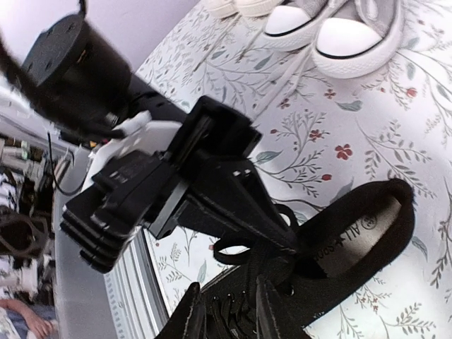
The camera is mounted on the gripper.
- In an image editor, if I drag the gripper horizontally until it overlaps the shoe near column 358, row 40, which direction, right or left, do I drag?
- Right.
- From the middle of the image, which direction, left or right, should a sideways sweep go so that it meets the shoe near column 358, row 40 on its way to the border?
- Right.
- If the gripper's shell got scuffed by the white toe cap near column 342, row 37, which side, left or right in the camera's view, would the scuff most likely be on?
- Right.
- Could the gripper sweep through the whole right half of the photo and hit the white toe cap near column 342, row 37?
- Yes.
